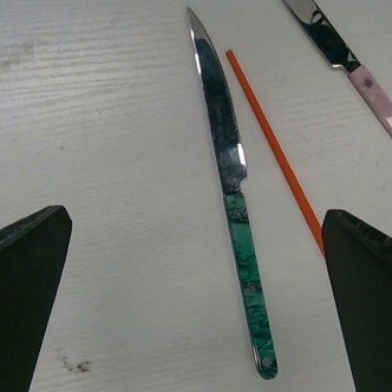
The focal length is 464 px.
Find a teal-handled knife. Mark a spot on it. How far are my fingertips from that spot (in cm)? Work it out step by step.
Where the fingertips would meet: pixel (195, 217), depth ≈ 14.9 cm
Teal-handled knife: pixel (238, 200), depth ≈ 28.4 cm
Ahead = object depth - fingertip depth = 28.4 - 14.9 = 13.5 cm
Right of the fingertips ≈ 2.1 cm
Down from the fingertips ≈ 0.4 cm
Straight-line distance = √(ahead² + right² + down²) = √(13.5² + 2.1² + 0.4²) = 13.7 cm
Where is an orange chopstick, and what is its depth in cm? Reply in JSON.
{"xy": [274, 149], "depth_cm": 29.3}
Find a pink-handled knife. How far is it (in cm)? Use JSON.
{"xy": [355, 73], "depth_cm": 30.1}
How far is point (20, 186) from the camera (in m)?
0.272
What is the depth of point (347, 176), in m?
0.300
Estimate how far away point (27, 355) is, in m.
0.119
